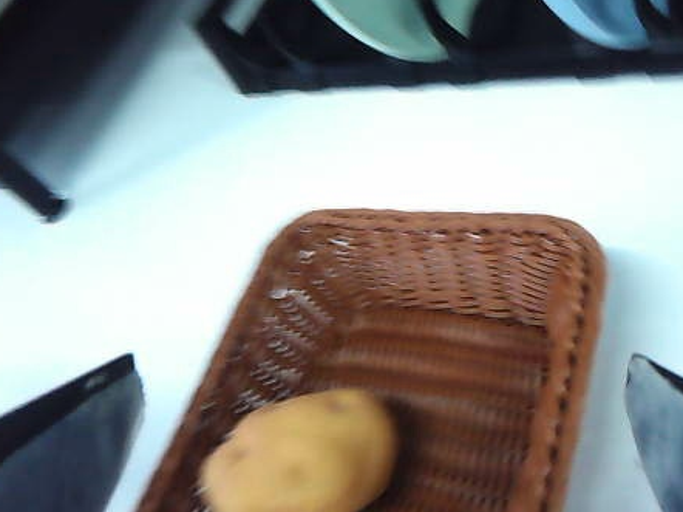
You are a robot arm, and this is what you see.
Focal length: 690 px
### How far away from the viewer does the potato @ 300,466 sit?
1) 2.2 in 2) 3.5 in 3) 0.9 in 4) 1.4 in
2

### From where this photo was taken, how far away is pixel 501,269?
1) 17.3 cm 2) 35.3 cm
2

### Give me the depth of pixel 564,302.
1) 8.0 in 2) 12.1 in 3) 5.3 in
2

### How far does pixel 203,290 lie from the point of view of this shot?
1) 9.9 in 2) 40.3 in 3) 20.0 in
3

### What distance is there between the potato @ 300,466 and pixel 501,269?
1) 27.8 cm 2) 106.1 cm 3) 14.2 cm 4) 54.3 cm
1

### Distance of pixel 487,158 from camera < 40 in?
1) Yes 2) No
1

